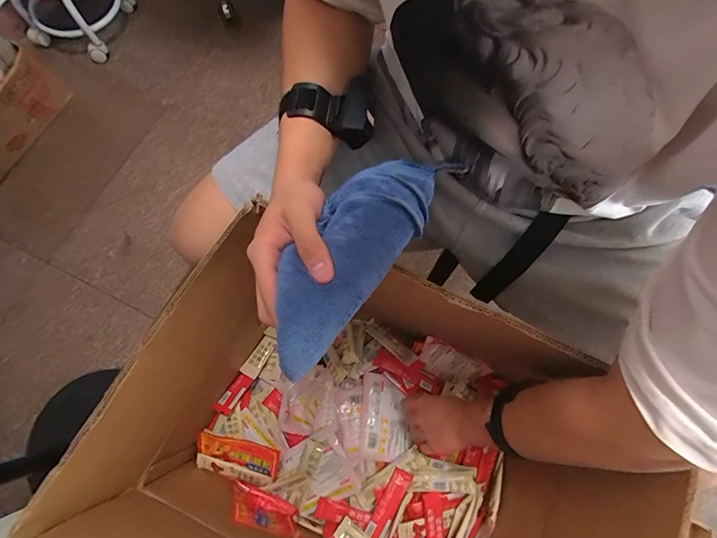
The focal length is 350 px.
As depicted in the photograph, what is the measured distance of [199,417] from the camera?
0.600 metres

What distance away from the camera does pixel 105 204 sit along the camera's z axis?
108.7 centimetres

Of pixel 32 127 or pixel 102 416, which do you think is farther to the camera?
pixel 32 127

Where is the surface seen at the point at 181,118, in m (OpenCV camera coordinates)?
(-0.604, -0.514, 1.201)

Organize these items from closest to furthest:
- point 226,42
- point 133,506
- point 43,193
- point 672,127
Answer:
point 672,127 < point 133,506 < point 43,193 < point 226,42

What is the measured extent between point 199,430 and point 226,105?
3.373 ft

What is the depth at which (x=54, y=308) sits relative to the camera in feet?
3.271

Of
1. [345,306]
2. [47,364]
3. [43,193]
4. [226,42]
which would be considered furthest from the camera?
[226,42]

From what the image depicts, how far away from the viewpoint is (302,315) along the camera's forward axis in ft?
0.866

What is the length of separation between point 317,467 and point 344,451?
0.053 meters

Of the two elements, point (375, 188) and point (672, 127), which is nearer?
point (672, 127)

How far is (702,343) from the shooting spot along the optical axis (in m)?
0.215

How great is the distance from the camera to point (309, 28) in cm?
36.0

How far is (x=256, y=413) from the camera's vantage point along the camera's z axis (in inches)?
25.45

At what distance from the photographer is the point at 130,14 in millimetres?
1299

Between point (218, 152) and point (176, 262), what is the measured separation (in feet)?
1.286

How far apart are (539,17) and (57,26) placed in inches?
69.31

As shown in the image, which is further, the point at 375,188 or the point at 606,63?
the point at 375,188

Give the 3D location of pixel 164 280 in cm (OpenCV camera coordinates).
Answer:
(-57.0, 3.3, 103.3)

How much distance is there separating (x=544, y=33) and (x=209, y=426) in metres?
0.720

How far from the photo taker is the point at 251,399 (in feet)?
2.146

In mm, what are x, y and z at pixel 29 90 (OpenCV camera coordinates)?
(-1026, -556, 1096)

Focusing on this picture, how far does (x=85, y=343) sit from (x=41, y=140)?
70.5 centimetres
